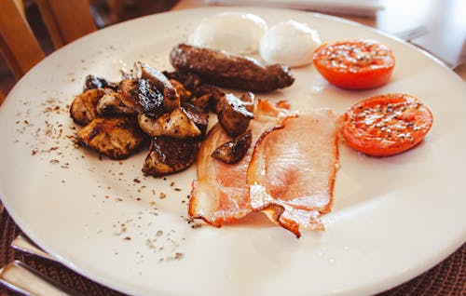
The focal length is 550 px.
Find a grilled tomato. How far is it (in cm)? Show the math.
Position in the image: (386, 124)
Edge pixels: (342, 132), (431, 116)
Apparent size = sqrt((431 - 342)^2 + (132 - 116)^2) = 90 px
Real size: about 5.7 cm
Depth = focal length * real size / apparent size = 550 * 5.7 / 90 = 34.8 cm
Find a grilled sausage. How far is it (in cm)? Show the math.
Position in the image: (230, 69)
Edge pixels: (170, 56), (293, 82)
Apparent size = sqrt((293 - 170)^2 + (82 - 56)^2) = 126 px
Real size: about 9.1 cm
Depth = focal length * real size / apparent size = 550 * 9.1 / 126 = 39.7 cm
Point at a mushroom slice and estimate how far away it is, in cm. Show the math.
Position in the image: (112, 136)
Edge pixels: (76, 135), (144, 137)
Apparent size = sqrt((144 - 76)^2 + (137 - 135)^2) = 68 px
Real size: about 4.2 cm
Depth = focal length * real size / apparent size = 550 * 4.2 / 68 = 34.0 cm
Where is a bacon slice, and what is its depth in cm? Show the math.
Position in the image: (295, 170)
Edge pixels: (280, 224), (313, 111)
Apparent size = sqrt((313 - 280)^2 + (224 - 111)^2) = 118 px
Real size: about 7.1 cm
Depth = focal length * real size / apparent size = 550 * 7.1 / 118 = 33.1 cm
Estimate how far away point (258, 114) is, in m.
0.370
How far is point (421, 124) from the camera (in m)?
0.334
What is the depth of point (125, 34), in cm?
45.9
